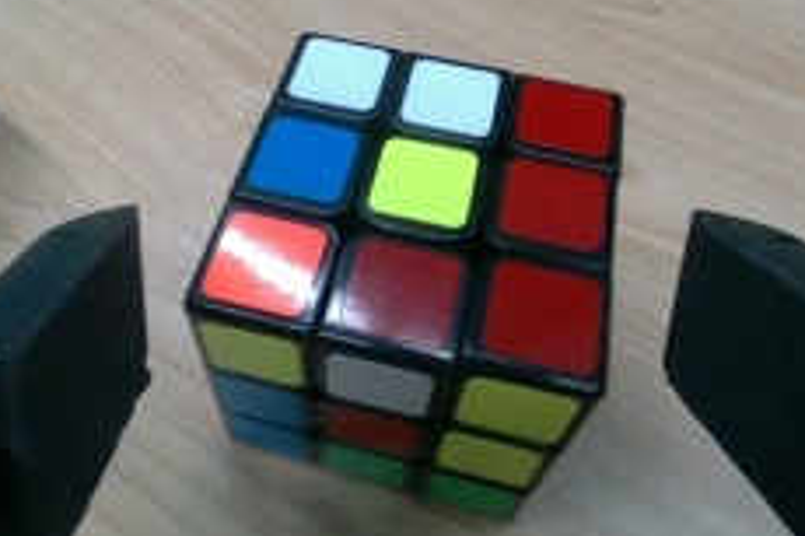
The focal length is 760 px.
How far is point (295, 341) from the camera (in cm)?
10.1
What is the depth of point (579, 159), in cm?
10.4
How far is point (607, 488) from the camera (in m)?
0.142
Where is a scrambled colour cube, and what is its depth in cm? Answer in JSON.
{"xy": [404, 268], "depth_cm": 9.1}
